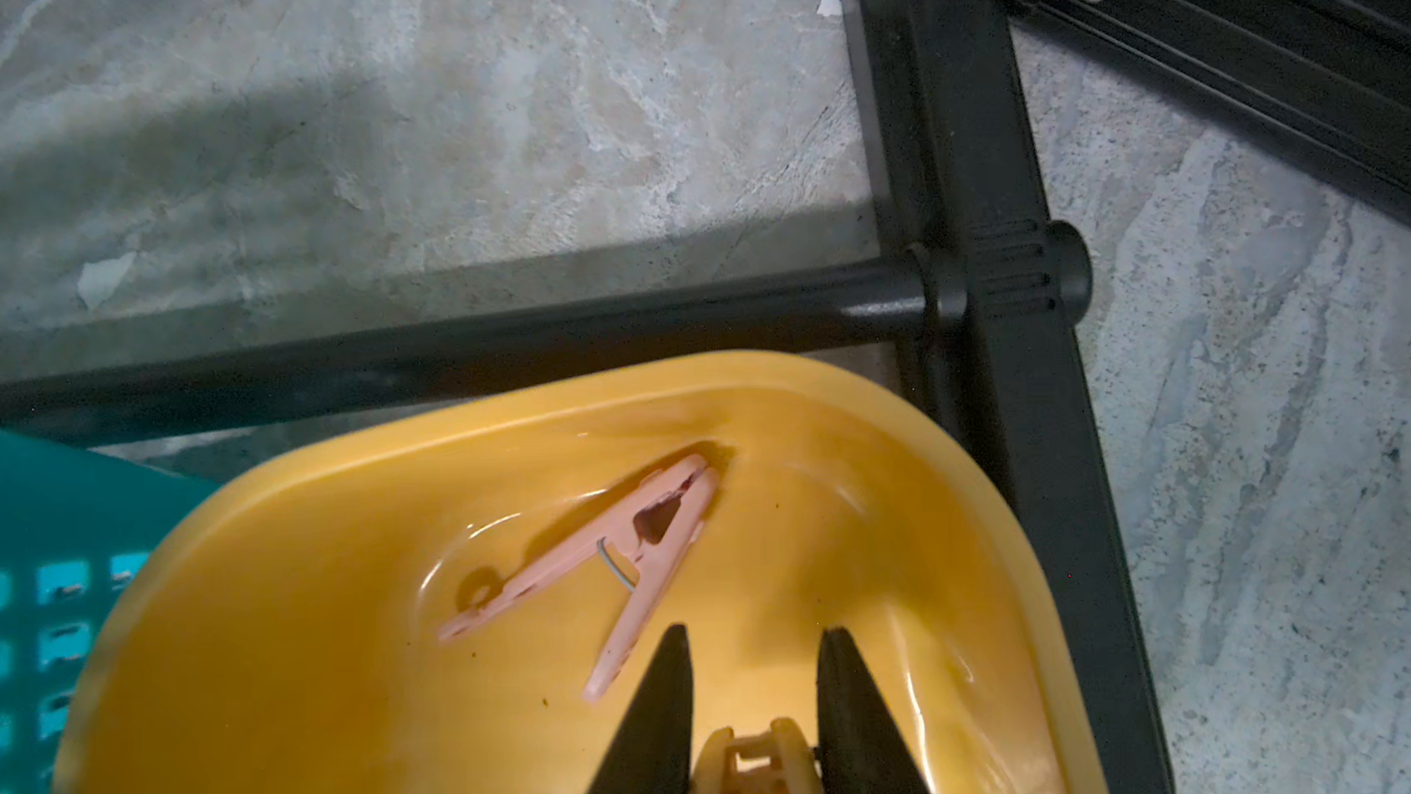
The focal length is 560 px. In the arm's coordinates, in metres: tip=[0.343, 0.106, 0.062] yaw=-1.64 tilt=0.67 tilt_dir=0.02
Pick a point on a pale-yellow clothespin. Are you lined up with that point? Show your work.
Pale-yellow clothespin: pixel (752, 786)
Going straight down, the gripper lands at: (764, 598)
Gap right in the image: about 0.002 m
Gap up in the image: about -0.009 m
Image right, in the arm's axes = (cos(yaw), sin(yaw)) = (cos(-1.64), sin(-1.64)) = (-0.069, -0.998)
Image up, in the arm's axes = (-sin(yaw), cos(yaw)) = (0.998, -0.069)
Move = gap right * image right + gap up * image up = 0.002 * (-0.069, -0.998) + (-0.009) * (0.998, -0.069) = (-0.009, -0.001) m
Goal = tip + move = (0.343, 0.106) + (-0.009, -0.001) = (0.334, 0.105) m
Length of the move = sqrt((-0.009)^2 + (-0.001)^2) = 0.009 m
Lined up (within 0.02 m)? 0.009 < 0.02, so yes
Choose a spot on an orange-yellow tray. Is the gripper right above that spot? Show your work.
Orange-yellow tray: pixel (280, 668)
Going straight down, the gripper lands at: (764, 598)
Gap right in the image: about -0.104 m
Gap up in the image: about -0.011 m
Image right, in the arm's axes = (cos(yaw), sin(yaw)) = (cos(-1.64), sin(-1.64)) = (-0.069, -0.998)
Image up, in the arm's axes = (-sin(yaw), cos(yaw)) = (0.998, -0.069)
Move = gap right * image right + gap up * image up = -0.104 * (-0.069, -0.998) + (-0.011) * (0.998, -0.069) = (-0.004, 0.105) m
Goal = tip + move = (0.343, 0.106) + (-0.004, 0.105) = (0.339, 0.211) m
Length of the move = sqrt((-0.004)^2 + 0.105^2) = 0.105 m
Lined up (within 0.02 m)? 0.105 >= 0.02, so no
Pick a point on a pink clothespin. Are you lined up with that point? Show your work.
Pink clothespin: pixel (539, 581)
Going straight down, the gripper lands at: (764, 598)
Gap right in the image: about -0.057 m
Gap up in the image: about 0.002 m
Image right, in the arm's axes = (cos(yaw), sin(yaw)) = (cos(-1.64), sin(-1.64)) = (-0.069, -0.998)
Image up, in the arm's axes = (-sin(yaw), cos(yaw)) = (0.998, -0.069)
Move = gap right * image right + gap up * image up = -0.057 * (-0.069, -0.998) + 0.002 * (0.998, -0.069) = (0.006, 0.057) m
Goal = tip + move = (0.343, 0.106) + (0.006, 0.057) = (0.349, 0.163) m
Length of the move = sqrt(0.006^2 + 0.057^2) = 0.057 m
Lined up (within 0.02 m)? 0.057 >= 0.02, so no
